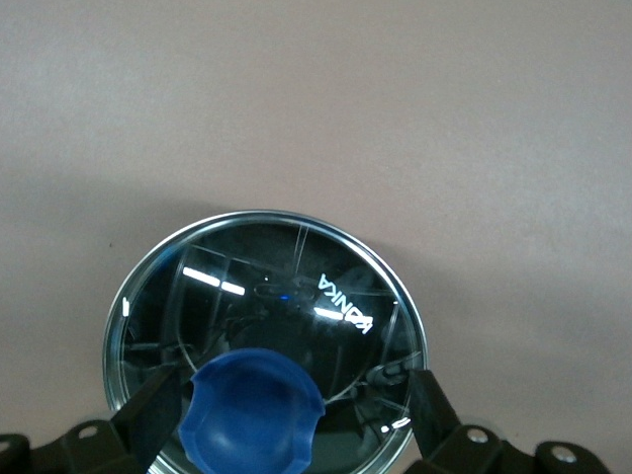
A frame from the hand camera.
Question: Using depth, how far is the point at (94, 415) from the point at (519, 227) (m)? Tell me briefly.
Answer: 0.346 m or so.

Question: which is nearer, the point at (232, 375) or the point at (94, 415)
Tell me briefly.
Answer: The point at (232, 375), it seems.

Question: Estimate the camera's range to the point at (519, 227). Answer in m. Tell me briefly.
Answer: The point at (519, 227) sits about 0.283 m away.

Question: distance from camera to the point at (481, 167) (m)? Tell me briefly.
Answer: Roughly 0.279 m from the viewpoint.

